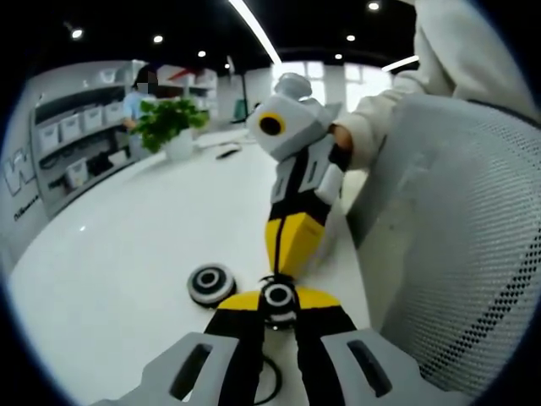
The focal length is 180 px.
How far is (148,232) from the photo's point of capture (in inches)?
9.11

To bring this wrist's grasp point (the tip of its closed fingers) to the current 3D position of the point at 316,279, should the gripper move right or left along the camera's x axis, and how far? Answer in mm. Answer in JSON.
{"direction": "right", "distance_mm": 34}

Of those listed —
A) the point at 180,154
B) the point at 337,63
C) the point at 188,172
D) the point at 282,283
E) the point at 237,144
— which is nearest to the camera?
the point at 282,283

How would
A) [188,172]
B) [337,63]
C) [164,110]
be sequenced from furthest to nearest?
1. [337,63]
2. [164,110]
3. [188,172]

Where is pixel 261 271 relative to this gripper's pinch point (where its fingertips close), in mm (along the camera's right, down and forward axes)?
(-17, 3, 50)

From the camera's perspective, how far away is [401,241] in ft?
0.45

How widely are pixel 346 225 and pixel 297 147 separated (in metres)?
0.12

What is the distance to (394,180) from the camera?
16.9 cm

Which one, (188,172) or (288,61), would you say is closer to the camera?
(188,172)

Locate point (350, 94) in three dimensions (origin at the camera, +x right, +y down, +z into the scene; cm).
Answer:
(209.3, -313.2, 397.4)

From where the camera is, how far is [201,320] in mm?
117

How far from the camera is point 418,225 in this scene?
12.0cm

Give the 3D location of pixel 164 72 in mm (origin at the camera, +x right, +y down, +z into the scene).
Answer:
(-2196, -2672, 2295)

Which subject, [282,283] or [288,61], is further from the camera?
[288,61]

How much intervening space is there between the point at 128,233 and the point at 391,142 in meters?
0.42

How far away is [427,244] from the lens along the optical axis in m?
0.10

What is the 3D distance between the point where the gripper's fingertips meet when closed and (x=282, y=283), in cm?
1.6

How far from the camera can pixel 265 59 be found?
12.850ft

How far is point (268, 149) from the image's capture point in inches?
7.40

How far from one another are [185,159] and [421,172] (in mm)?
767

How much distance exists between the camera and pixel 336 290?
0.453 ft

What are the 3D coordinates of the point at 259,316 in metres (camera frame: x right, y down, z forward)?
(-0.008, 0.052, 0.074)

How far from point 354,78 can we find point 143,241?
220.52 inches

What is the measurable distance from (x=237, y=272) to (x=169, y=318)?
0.268ft

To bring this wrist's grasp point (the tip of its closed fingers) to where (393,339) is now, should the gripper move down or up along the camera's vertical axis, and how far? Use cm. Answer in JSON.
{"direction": "down", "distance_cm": 5.8}

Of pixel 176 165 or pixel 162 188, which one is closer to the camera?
pixel 162 188

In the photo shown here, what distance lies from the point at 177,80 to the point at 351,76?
436.7 cm
